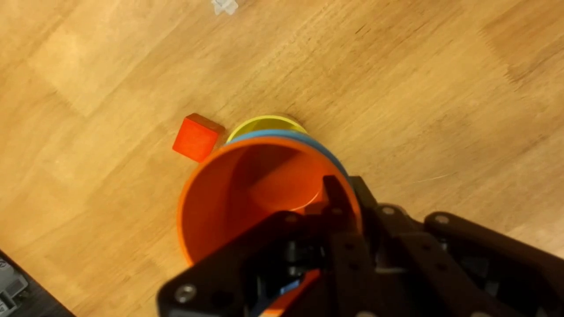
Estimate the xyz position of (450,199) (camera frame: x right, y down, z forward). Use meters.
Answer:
(0.179, 0.042, 0.346)

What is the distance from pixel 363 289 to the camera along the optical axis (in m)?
0.077

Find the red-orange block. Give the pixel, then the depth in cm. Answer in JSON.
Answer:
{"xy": [194, 140], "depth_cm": 31.6}

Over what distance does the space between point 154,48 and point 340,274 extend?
31.1 cm

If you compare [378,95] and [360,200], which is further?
[378,95]

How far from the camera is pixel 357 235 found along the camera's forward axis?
10.4 centimetres

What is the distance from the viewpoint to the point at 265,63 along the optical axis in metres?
0.318

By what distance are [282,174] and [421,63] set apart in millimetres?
187

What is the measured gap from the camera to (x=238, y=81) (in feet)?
1.067

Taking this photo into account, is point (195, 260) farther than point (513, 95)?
No

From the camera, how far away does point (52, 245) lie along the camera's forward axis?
15.68 inches

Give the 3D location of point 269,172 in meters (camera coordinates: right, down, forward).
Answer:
(-0.009, 0.008, 0.223)

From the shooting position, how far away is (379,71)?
0.313 meters

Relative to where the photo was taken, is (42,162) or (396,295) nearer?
(396,295)

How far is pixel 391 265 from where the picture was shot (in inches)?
4.19

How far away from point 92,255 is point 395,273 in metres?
0.412

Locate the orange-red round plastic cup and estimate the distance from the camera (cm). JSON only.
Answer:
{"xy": [265, 187], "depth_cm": 22.8}

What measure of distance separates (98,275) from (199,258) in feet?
1.042

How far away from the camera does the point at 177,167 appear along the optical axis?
1.170 feet
